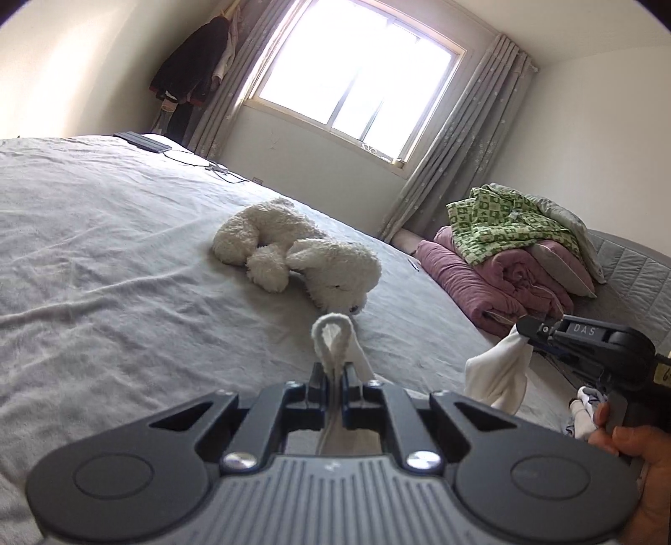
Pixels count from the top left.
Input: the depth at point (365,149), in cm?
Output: 225.1 cm
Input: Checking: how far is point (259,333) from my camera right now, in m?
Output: 0.343 m
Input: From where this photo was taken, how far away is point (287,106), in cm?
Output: 218.9 cm
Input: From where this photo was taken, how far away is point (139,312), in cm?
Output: 26.3 cm
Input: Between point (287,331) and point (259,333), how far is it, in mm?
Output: 44 mm
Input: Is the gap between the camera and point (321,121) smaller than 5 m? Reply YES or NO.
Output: YES
